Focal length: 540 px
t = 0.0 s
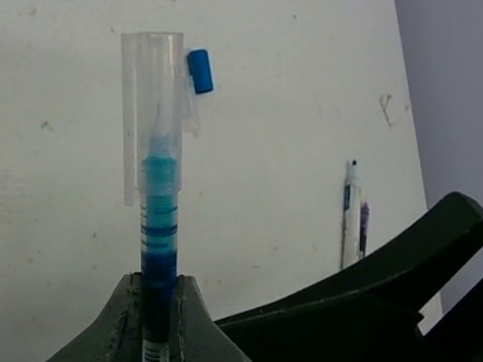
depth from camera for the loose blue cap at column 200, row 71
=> About 16 inches
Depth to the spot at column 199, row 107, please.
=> About 16 inches
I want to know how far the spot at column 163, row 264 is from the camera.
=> About 5 inches
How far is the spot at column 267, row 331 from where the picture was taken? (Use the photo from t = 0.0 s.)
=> About 8 inches
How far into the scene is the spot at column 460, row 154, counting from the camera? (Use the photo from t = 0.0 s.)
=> About 30 inches
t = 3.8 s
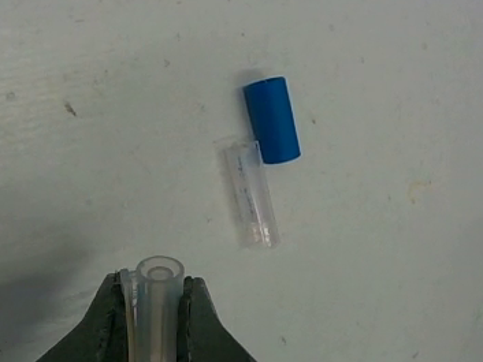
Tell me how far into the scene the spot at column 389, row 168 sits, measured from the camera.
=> About 10 inches
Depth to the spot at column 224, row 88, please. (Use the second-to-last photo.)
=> About 17 inches
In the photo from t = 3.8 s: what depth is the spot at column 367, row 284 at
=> About 10 inches
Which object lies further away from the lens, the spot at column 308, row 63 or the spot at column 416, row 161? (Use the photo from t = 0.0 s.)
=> The spot at column 416, row 161
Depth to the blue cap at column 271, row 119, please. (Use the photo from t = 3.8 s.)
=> About 8 inches
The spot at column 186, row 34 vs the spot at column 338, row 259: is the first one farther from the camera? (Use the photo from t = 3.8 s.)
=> No
